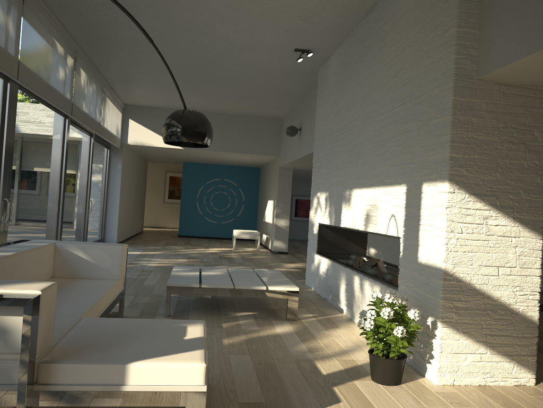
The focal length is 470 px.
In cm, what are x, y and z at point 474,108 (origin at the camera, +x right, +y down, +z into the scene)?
(130, -57, 302)

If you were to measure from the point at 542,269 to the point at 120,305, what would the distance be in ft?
20.3

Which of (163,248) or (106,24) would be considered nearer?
(106,24)

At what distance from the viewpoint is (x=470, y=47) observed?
3015 mm

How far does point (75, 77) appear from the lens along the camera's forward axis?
6357 mm

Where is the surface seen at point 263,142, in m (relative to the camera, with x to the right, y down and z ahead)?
(-0.17, -1.26, 10.60)

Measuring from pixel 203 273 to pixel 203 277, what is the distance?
249 mm

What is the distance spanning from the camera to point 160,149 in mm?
10768

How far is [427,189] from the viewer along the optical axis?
10.7 feet

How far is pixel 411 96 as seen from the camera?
359 centimetres

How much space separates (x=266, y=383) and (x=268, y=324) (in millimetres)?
1392

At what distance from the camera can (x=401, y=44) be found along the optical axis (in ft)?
12.6

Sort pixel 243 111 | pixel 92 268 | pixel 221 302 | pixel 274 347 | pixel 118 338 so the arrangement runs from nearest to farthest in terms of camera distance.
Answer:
pixel 118 338 < pixel 274 347 < pixel 92 268 < pixel 221 302 < pixel 243 111

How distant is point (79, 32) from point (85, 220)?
3.42 metres

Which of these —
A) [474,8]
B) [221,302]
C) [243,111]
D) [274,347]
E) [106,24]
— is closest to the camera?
[474,8]

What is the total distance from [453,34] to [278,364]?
245 cm

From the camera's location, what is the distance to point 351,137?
5002 mm

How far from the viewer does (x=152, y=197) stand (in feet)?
56.8

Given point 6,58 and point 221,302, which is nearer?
point 6,58

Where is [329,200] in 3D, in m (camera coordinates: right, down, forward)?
(0.70, 0.03, 5.69)

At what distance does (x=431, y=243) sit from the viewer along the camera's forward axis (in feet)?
10.3

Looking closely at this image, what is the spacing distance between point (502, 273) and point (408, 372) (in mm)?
903

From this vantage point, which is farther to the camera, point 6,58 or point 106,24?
point 106,24
